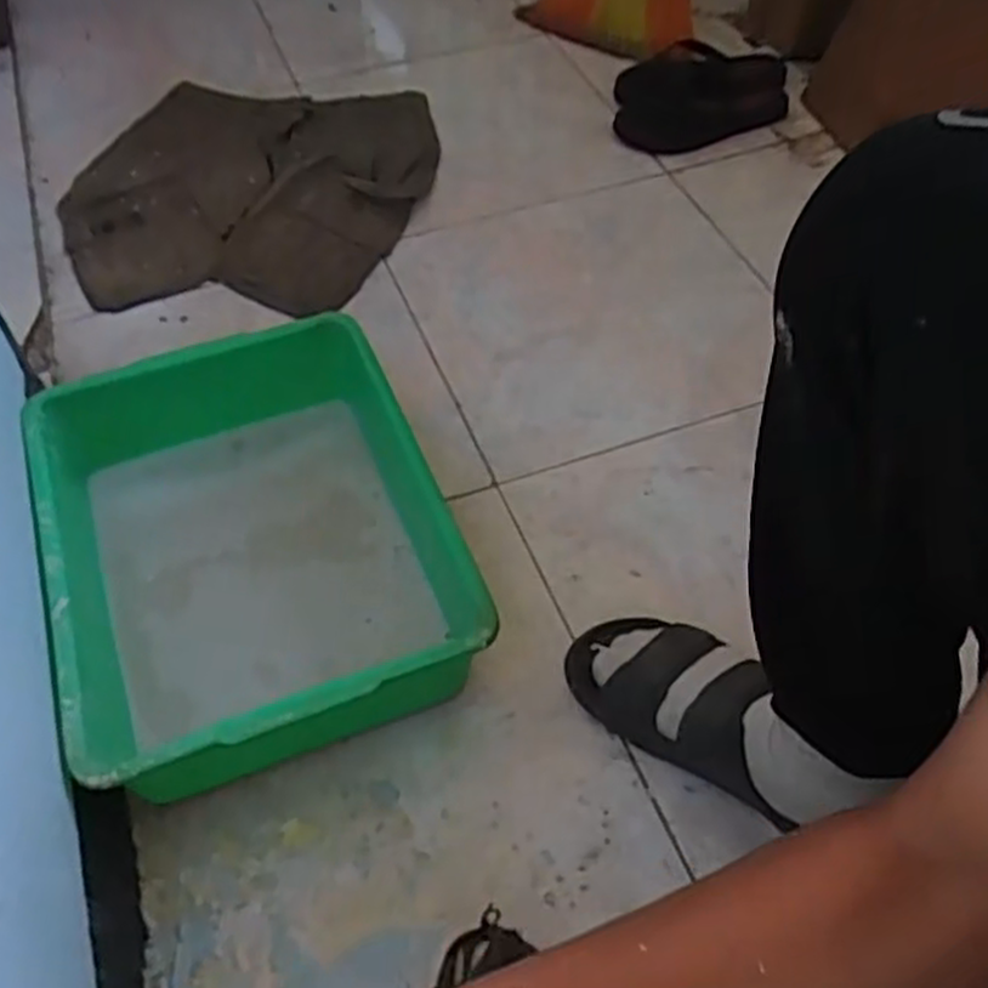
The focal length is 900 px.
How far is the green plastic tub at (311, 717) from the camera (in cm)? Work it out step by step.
Edges: (62, 748), (495, 605)
Actual size: about 38.5 cm
Size in pixels = sqrt((495 - 62)^2 + (748 - 605)^2) = 456 px
Depth = focal length * actual size / size in pixels = 900 * 38.5 / 456 = 76.0 cm
